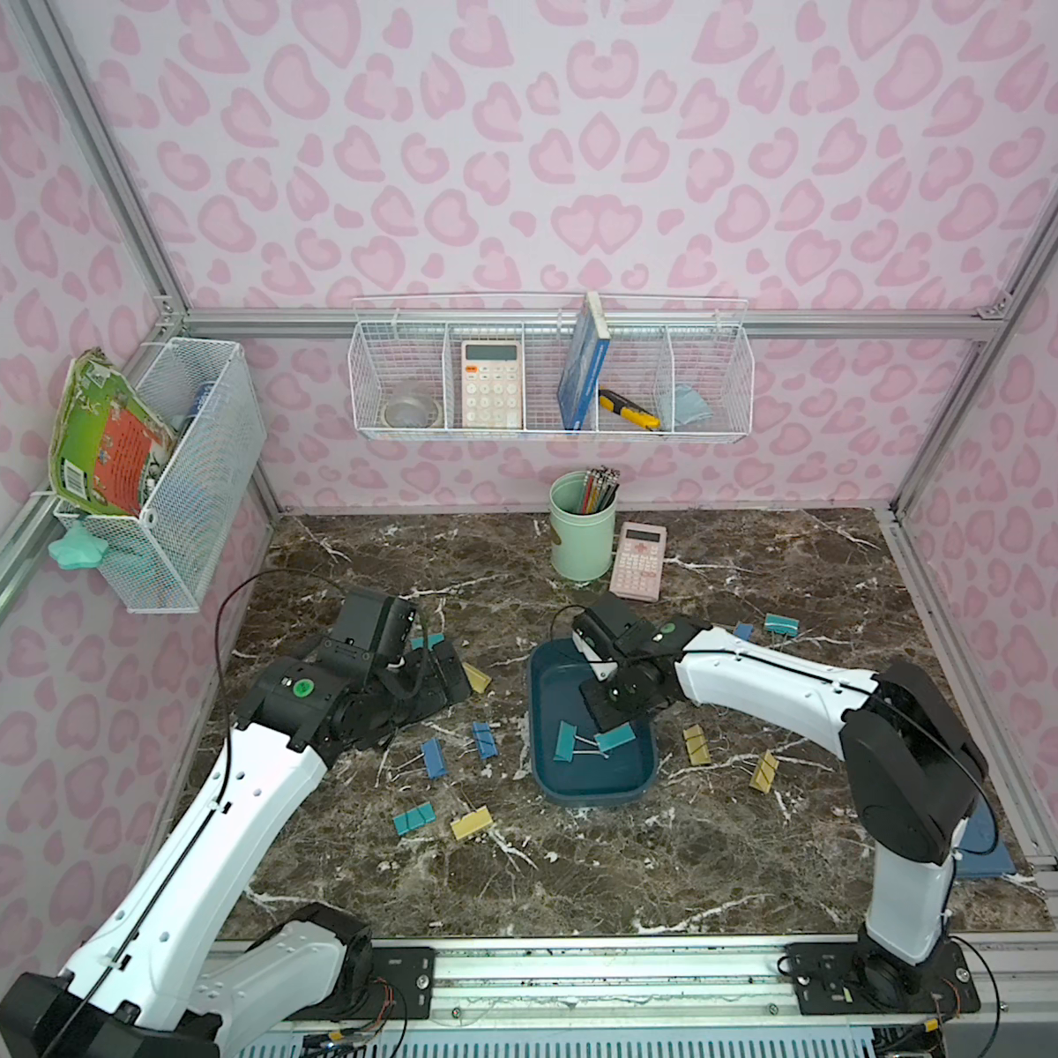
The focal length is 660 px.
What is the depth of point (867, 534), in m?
1.19
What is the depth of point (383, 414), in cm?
99.3
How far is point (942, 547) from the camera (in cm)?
116.9
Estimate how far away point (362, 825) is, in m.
0.87
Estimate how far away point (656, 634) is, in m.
0.68
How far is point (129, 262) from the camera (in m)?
0.87
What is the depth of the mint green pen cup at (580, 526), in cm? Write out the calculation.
True size ~ 10.6 cm
Endpoints: (547, 526), (614, 526)
Apparent size = 614 - 547 = 67 px
Distance from the camera = focal length * true size / apparent size = 660 * 10.6 / 67 = 104.4 cm
